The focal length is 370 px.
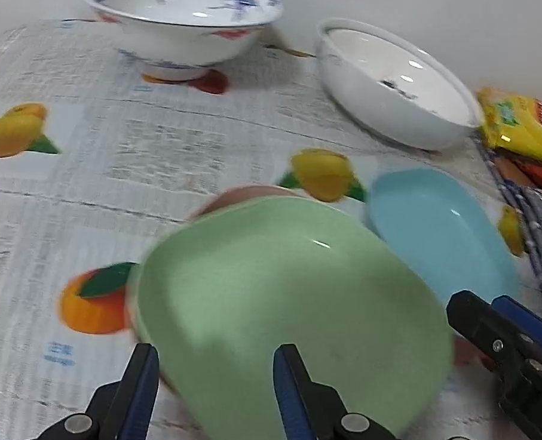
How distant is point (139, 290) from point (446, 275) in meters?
0.231

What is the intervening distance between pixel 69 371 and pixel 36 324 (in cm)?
3.2

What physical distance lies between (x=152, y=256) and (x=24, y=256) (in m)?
0.087

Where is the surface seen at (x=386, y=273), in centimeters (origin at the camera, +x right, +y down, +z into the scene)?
(6.6, 2.9, 20.2)

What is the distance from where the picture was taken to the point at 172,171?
0.813ft

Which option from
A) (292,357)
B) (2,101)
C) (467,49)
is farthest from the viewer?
(467,49)

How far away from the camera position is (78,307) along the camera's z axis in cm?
17.3

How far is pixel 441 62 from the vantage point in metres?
0.453

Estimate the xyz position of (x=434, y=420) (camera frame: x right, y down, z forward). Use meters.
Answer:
(0.111, 0.124, 0.196)

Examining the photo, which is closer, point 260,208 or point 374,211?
point 260,208

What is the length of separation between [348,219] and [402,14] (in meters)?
0.352

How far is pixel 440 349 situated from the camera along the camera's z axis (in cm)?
17.1

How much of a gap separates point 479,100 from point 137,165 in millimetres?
477

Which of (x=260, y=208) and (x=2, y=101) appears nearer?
(x=260, y=208)

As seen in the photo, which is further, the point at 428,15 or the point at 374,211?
the point at 428,15

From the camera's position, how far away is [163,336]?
15.6 cm

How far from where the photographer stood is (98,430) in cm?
6.6

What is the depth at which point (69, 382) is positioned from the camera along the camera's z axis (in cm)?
14.8

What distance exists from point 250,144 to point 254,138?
0.035ft

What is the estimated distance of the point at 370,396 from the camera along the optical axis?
16.7cm

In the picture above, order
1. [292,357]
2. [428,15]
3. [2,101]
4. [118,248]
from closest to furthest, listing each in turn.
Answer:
[292,357] < [118,248] < [2,101] < [428,15]

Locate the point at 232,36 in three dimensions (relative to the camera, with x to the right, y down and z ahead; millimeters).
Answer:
(-25, -146, 264)

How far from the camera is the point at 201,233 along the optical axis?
0.618 ft
